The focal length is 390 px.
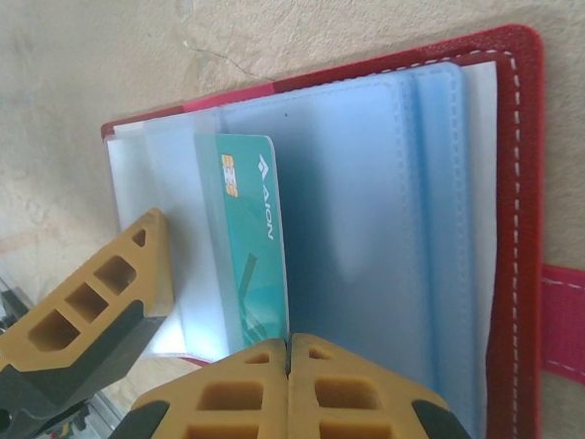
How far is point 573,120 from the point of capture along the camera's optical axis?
6.3 cm

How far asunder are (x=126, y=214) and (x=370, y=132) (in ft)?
0.387

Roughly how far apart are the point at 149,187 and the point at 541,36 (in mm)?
128

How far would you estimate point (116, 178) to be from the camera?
0.526ft

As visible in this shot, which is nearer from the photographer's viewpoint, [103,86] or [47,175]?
[103,86]

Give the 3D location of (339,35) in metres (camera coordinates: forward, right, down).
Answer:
(0.085, 0.010, -0.041)

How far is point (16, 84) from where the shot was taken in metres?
0.236

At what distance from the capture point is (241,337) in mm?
123

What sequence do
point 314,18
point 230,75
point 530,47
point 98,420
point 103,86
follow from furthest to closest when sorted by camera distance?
point 98,420
point 103,86
point 230,75
point 314,18
point 530,47

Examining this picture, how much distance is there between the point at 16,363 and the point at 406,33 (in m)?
0.125

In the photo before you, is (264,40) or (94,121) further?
(94,121)

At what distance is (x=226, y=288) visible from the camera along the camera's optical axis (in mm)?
129

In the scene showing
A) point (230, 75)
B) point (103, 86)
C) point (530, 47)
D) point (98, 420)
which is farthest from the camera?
point (98, 420)

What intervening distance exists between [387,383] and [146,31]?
0.131 metres

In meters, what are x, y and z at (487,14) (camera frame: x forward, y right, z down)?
(0.066, 0.033, -0.035)

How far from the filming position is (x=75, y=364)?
10.8 cm

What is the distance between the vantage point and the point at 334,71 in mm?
89

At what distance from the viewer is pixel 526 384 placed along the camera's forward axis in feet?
0.259

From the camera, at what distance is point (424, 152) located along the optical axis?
0.256ft

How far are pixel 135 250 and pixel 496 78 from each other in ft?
0.369

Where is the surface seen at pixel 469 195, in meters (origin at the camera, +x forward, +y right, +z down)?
(0.075, 0.034, -0.005)

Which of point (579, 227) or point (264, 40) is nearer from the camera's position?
point (579, 227)

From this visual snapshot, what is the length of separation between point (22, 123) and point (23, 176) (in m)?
0.051
